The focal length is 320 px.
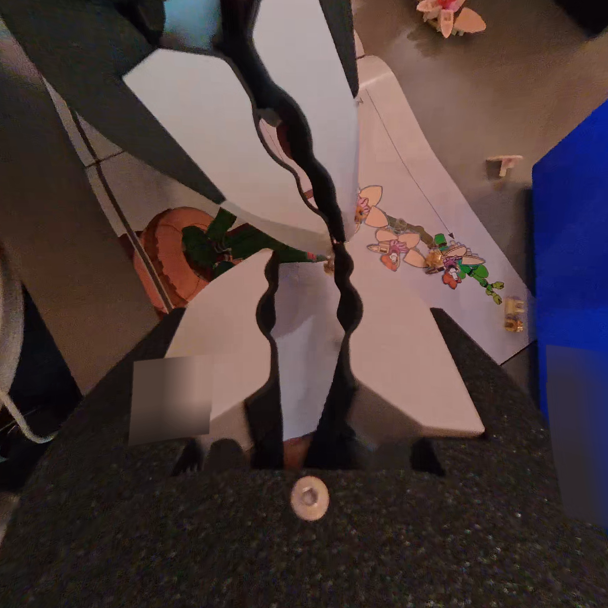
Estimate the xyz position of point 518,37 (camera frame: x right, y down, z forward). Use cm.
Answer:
(14.5, -18.0, 19.7)

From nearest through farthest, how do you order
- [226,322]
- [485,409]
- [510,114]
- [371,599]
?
1. [371,599]
2. [485,409]
3. [226,322]
4. [510,114]

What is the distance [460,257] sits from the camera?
17.2 cm

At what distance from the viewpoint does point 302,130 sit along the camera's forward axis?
106 mm

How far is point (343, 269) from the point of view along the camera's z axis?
116mm

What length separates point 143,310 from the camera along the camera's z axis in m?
0.159

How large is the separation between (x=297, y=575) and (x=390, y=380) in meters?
0.040

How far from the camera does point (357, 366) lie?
7.7cm

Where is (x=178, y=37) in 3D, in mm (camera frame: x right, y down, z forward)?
(-40, -86, 97)

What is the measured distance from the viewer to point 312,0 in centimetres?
8.9

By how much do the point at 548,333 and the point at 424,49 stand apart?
186 millimetres

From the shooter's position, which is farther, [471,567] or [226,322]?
[226,322]

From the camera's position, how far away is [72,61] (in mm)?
73

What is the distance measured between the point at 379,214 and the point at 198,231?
0.321 feet

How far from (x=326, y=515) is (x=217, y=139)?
0.317 feet

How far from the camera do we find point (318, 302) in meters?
0.164

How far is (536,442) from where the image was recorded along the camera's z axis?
62 millimetres

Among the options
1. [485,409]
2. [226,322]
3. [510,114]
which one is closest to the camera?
[485,409]

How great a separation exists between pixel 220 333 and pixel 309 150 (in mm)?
70

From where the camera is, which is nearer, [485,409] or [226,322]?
[485,409]

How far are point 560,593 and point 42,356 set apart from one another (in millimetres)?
264

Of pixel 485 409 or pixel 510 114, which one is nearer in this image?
pixel 485 409

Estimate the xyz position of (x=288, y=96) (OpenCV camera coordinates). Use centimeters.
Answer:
(-0.5, -6.7, 9.8)
